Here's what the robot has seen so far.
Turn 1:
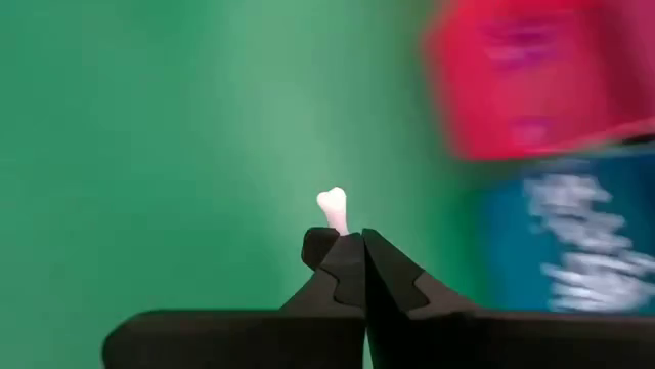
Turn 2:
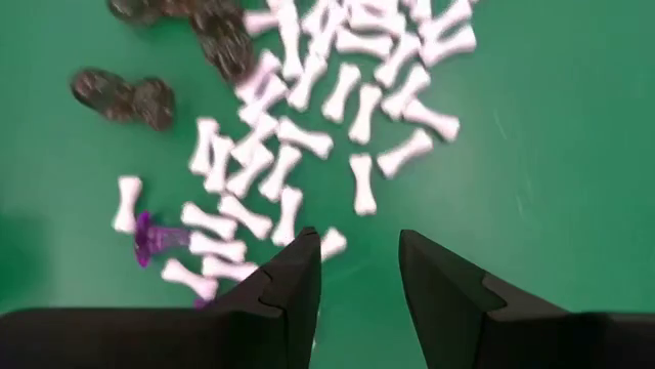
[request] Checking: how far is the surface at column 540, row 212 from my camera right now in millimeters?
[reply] 150
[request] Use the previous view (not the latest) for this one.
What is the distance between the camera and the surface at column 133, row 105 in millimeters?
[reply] 202
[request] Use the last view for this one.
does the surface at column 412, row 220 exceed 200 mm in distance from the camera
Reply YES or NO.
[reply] NO
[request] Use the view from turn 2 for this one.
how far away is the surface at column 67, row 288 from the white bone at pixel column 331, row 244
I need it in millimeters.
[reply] 124
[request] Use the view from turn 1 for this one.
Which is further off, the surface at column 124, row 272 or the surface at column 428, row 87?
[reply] surface at column 428, row 87
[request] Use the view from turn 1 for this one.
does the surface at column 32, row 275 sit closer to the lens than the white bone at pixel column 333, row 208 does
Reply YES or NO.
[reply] NO
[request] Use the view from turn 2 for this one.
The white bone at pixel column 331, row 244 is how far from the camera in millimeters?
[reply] 146
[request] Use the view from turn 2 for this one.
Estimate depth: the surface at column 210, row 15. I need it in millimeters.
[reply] 145
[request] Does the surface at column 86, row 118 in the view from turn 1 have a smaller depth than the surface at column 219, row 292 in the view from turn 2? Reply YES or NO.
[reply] NO
